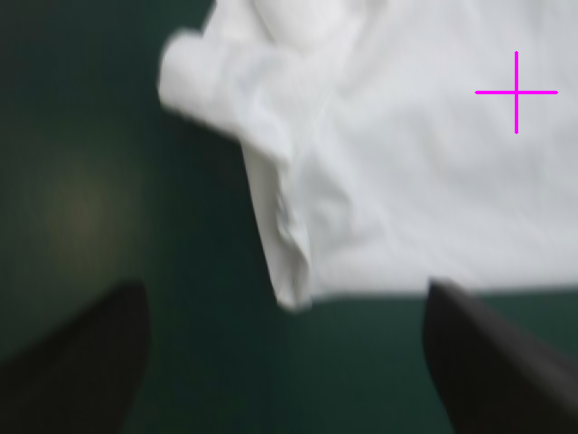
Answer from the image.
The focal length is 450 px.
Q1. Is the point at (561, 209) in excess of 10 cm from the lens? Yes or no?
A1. Yes

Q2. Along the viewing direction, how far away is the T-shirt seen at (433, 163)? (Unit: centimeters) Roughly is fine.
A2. 25

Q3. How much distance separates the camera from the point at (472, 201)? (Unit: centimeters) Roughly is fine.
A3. 25

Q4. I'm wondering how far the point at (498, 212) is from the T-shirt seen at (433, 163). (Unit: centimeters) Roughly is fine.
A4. 5

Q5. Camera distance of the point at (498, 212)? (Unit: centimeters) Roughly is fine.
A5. 25

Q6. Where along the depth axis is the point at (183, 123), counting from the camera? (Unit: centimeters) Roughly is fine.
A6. 24

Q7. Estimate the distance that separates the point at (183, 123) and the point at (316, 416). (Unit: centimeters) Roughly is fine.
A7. 18

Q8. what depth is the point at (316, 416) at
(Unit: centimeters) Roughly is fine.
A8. 25

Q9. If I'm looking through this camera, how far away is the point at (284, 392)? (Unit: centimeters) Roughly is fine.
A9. 25

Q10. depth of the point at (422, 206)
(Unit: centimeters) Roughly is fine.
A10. 25

